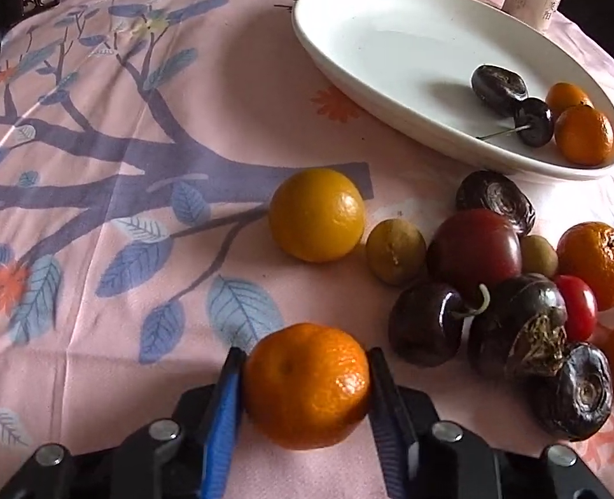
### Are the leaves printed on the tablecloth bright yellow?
No, the leaves printed on the tablecloth are mainly blue.

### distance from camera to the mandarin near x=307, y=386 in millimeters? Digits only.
97

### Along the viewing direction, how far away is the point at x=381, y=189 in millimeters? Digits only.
183

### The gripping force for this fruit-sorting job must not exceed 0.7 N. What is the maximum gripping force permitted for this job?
0.7 N

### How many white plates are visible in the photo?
One white plate

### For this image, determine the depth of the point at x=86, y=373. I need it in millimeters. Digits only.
122

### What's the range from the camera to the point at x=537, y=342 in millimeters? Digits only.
110

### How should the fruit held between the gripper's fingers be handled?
Gently, without squeezing it hard

